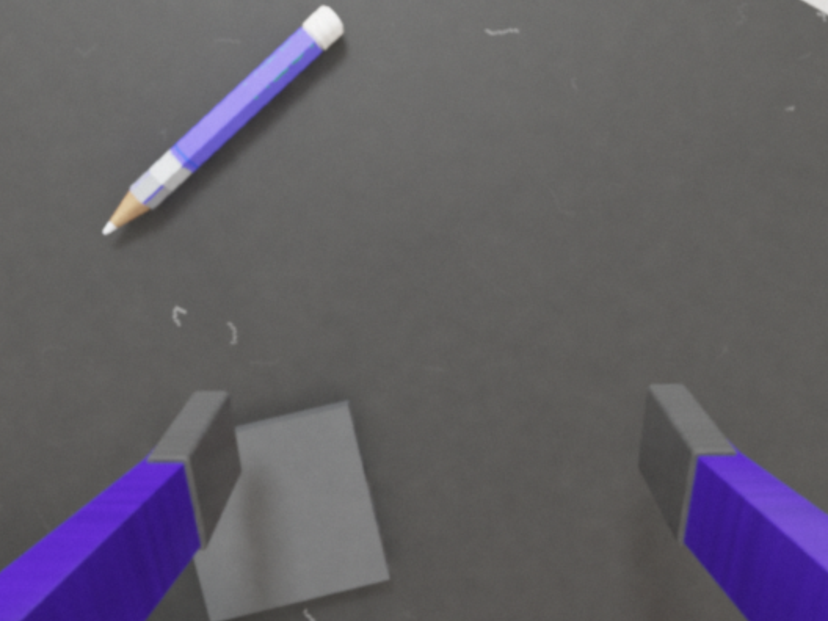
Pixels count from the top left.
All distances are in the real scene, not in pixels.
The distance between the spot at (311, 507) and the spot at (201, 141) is 4 inches.
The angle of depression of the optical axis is 82 degrees.
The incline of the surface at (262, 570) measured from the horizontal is 0 degrees.
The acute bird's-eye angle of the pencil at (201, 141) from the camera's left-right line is 43 degrees.
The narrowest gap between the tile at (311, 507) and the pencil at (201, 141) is 3 inches.
